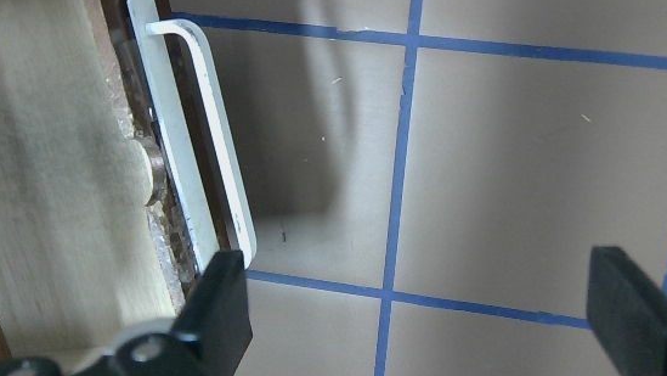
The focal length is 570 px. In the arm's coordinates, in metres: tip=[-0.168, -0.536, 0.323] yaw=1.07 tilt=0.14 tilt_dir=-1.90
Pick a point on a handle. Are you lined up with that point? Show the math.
Handle: at (151, 29)
Where the gripper would land: (451, 80)
Error right in the picture ≈ -0.164 m
Error up in the picture ≈ 0.055 m
Picture right, in the arm's axes = (cos(yaw), sin(yaw)) = (cos(1.07), sin(1.07)) = (0.480, 0.877)
Picture up, in the arm's axes = (-sin(yaw), cos(yaw)) = (-0.877, 0.480)
Move = error right × picture right + error up × picture up = -0.164 × (0.480, 0.877) + 0.055 × (-0.877, 0.480) = (-0.127, -0.117) m
Target = tip + move = (-0.168, -0.536) + (-0.127, -0.117) = (-0.295, -0.653) m
Length of the move = √((-0.127)² + (-0.117)²) = 0.173 m
Lined up (within 0.02 m)? 0.173 ≥ 0.02, so no
